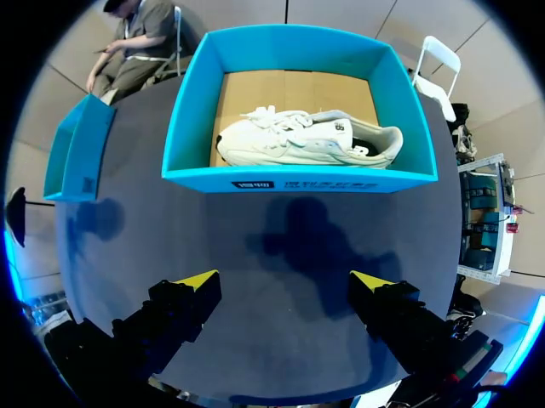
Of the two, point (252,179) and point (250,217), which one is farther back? Point (250,217) is farther.
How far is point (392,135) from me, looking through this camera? Its depth is about 21.3 cm.
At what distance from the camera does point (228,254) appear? Roughly 31.2 cm.
